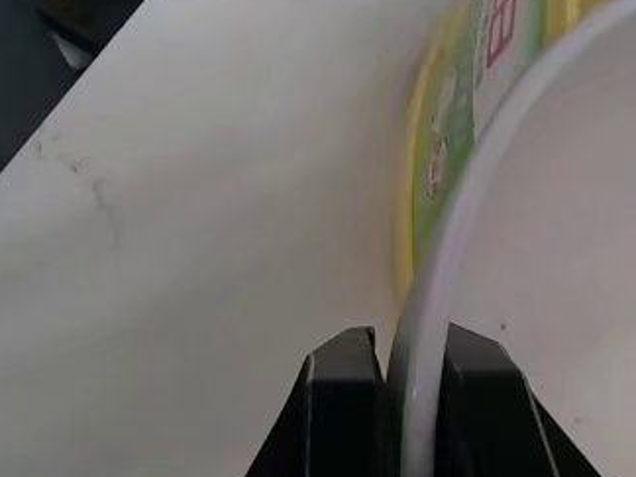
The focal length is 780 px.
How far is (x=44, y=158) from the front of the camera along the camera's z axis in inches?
10.76

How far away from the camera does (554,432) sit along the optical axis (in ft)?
0.231

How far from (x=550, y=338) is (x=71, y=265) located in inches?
7.28

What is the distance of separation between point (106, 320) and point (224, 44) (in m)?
0.117

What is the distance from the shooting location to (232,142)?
0.294 m

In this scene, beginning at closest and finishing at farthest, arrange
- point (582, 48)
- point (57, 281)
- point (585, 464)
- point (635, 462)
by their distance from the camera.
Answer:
point (585, 464) → point (582, 48) → point (635, 462) → point (57, 281)

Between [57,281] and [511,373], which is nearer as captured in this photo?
[511,373]

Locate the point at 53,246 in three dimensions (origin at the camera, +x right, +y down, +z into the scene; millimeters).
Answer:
(-88, 3, 265)

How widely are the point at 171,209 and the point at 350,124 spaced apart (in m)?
0.078

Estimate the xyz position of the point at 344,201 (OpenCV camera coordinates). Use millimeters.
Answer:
(10, -14, 296)

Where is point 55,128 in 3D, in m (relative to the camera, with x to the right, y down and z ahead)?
(-0.091, -0.038, 0.278)

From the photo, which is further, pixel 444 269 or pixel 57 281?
pixel 57 281

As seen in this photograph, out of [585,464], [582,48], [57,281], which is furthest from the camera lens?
[57,281]

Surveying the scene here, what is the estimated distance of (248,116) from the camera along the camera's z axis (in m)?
0.299

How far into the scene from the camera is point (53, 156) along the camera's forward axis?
0.901 ft

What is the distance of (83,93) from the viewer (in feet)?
0.935

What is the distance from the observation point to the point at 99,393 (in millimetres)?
256

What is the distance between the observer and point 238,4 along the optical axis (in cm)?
31.4

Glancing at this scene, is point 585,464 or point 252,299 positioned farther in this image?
point 252,299

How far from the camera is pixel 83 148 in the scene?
27.8 centimetres

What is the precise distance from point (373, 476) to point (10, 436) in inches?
8.28

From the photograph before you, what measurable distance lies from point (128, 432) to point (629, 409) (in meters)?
0.174

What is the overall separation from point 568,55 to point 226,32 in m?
0.237
